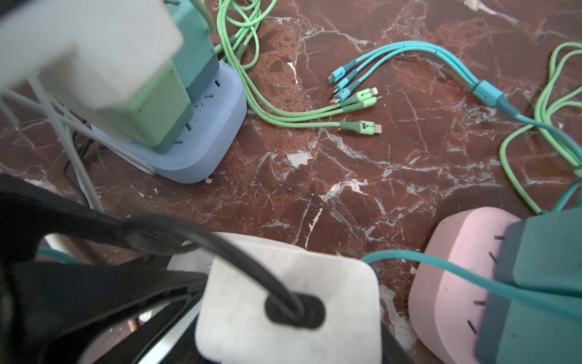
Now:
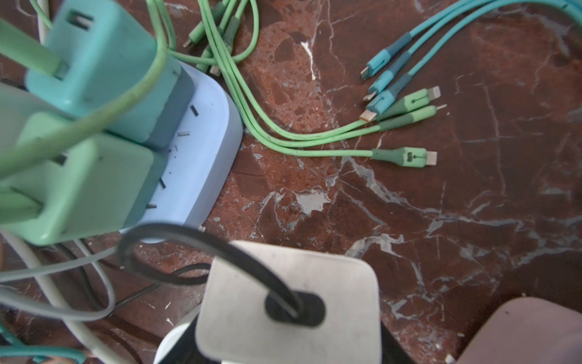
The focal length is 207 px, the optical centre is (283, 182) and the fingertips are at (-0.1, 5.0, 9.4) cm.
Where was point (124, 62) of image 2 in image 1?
[192, 28]
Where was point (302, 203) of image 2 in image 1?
[292, 159]
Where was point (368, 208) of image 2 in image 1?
[340, 162]
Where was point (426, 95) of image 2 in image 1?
[370, 92]
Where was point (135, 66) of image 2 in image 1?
[197, 32]
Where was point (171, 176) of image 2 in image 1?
[195, 123]
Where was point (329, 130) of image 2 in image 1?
[309, 111]
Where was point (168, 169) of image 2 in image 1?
[194, 117]
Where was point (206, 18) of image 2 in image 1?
[224, 41]
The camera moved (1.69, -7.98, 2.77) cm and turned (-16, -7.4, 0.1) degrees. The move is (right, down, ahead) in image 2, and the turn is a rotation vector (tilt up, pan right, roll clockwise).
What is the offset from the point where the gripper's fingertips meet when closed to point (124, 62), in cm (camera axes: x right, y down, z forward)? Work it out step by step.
In image 1: (192, 28)
Lens distortion: small, but non-square pixels can throw off triangulation
Estimated depth ≈ 7.7 cm
Right of the camera ≈ -5.9 cm
Down from the camera ≈ -4.2 cm
From the fingertips = (right, down, depth) - fingertips = (-5.9, -4.2, 7.7) - (-0.1, 5.0, 9.4) = (-5.8, -9.2, -1.7) cm
Would the fingertips close on that exact spot? no
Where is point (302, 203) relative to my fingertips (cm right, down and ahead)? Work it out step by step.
In image 1: (292, 159)
Lens distortion: small
Corrected for the turn = (292, 159) rotated by (16, 7.4, -0.1) degrees = (321, 96)
Shift in y = 96 - 203 = -107 px
Pixels from centre = 96 - 182 = -86 px
Depth = (focal length × move down - pixels from centre × move ahead) / shift = (207 × (-7.98) - (-86) × 2.77) / (-107) = (-1651.86 - (-238.22)) / (-107) = -1413.64 / (-107) = 13.2 cm
Right of the camera = (x - centre x) × depth / focal length = (302 - 283) × 13.2 / 207 = 1.2 cm
Down from the camera = (y - centre y) × depth / focal length = (203 - 182) × 13.2 / 207 = 1.3 cm
From the fingertips = (right, down, depth) - fingertips = (1.2, 1.3, 13.2) - (-0.1, 5.0, 9.4) = (1.3, -3.7, 3.8) cm
Would the fingertips close on that exact spot? no
